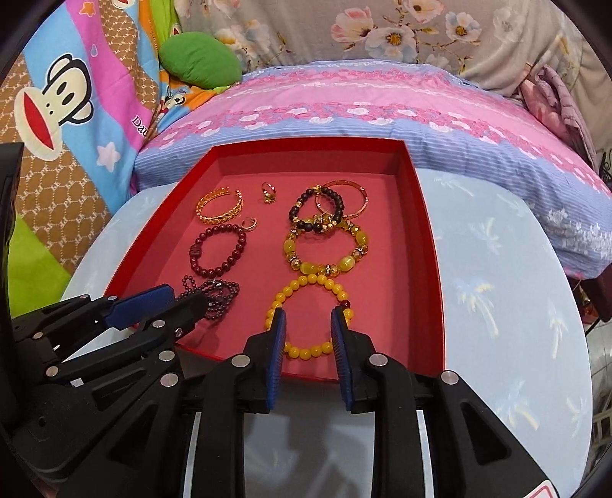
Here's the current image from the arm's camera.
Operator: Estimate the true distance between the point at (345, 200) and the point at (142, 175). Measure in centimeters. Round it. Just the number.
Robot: 42
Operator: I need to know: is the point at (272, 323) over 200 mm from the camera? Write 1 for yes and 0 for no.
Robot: 0
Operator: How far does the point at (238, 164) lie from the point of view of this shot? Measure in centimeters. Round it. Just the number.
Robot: 29
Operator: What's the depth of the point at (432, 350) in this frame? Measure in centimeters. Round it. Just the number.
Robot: 11
